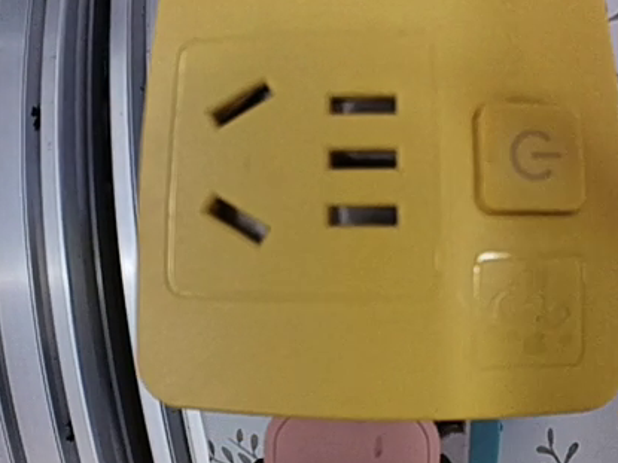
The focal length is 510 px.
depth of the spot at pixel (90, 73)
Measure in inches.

6.8 inches

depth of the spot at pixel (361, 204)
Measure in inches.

2.2 inches

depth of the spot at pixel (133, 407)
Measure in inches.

6.7 inches

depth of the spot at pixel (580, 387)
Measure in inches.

2.0 inches

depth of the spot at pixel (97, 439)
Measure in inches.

6.5 inches

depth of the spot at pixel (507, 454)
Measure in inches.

5.4 inches

